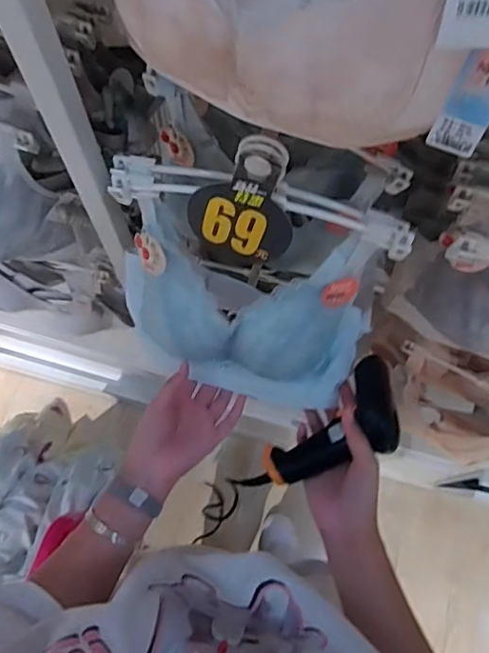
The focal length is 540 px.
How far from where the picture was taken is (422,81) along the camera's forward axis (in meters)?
0.303

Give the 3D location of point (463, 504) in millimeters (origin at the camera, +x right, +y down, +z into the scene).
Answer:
(596, 483, 1495)

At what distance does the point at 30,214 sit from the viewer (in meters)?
0.607

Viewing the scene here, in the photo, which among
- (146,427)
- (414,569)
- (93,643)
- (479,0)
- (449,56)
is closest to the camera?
(479,0)

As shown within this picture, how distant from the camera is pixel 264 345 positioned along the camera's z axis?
0.540 m

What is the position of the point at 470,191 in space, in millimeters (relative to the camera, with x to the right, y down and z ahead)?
(199, -119, 475)

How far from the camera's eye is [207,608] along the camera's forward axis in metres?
0.424

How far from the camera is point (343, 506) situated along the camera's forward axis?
21.49 inches

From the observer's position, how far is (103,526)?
0.534m

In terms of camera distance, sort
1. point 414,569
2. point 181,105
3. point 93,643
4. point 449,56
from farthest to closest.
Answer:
point 414,569, point 181,105, point 93,643, point 449,56

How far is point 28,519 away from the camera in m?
0.861

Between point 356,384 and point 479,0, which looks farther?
point 356,384

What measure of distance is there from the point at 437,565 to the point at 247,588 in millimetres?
1185

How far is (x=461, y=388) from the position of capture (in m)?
0.920

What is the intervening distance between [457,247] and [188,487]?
3.812 feet

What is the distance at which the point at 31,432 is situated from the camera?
979 mm

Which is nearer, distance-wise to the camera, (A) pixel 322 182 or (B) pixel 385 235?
(B) pixel 385 235

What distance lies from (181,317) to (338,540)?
0.268 meters

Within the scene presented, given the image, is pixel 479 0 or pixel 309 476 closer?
pixel 479 0

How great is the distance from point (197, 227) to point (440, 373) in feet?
1.915

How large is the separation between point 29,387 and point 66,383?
0.397 ft

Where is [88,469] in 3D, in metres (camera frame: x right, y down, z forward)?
(-0.267, 0.243, 0.934)

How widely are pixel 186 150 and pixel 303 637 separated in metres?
0.452
